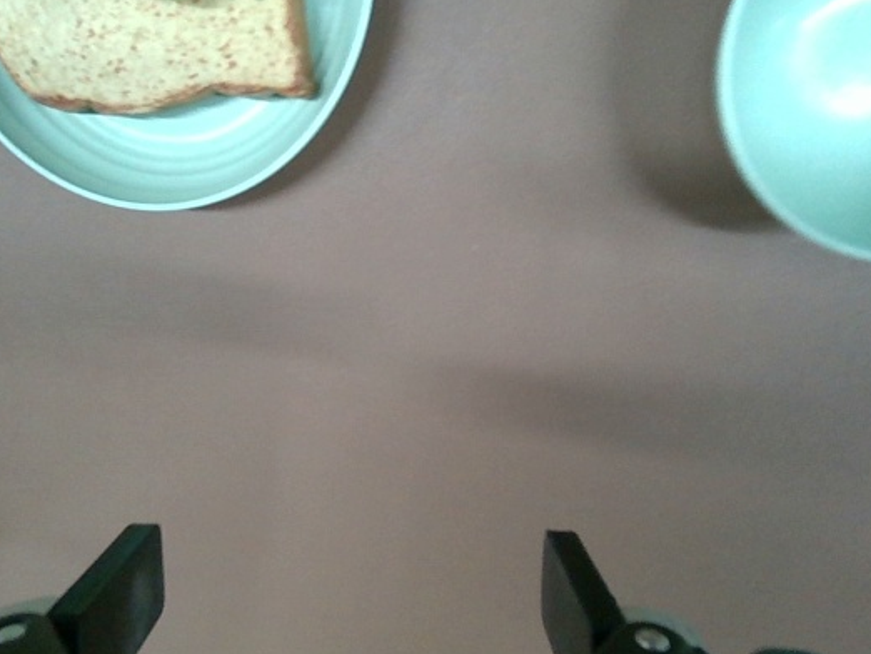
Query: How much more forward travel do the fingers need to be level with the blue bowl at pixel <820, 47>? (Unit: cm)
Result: 8.9 centimeters.
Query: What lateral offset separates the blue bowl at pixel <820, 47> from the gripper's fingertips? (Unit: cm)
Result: Right 16.9 centimeters.
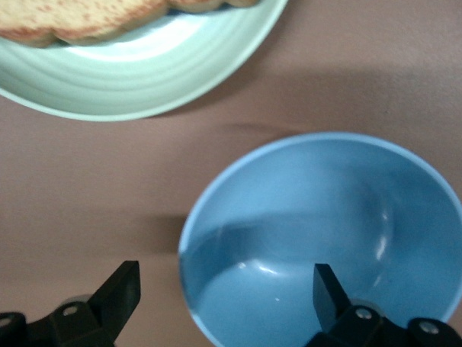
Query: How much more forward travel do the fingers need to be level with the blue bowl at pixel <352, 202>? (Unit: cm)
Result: 1.6 centimeters.
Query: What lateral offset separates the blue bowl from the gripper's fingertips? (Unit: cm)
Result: Right 7.4 centimeters.
